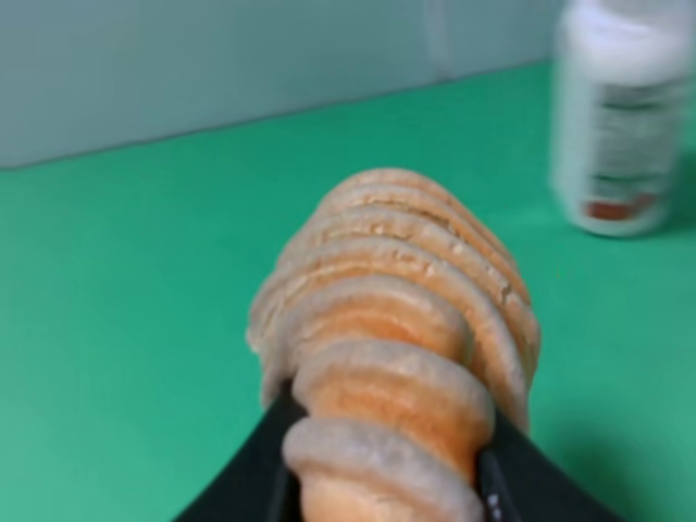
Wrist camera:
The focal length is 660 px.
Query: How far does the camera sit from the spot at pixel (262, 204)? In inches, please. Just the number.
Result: 14.5
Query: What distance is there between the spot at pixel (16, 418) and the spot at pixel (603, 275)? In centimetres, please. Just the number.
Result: 25.3
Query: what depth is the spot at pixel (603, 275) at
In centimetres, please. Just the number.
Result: 27.2
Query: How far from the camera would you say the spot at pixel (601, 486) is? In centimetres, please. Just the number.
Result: 21.7
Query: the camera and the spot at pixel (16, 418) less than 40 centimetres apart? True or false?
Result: True
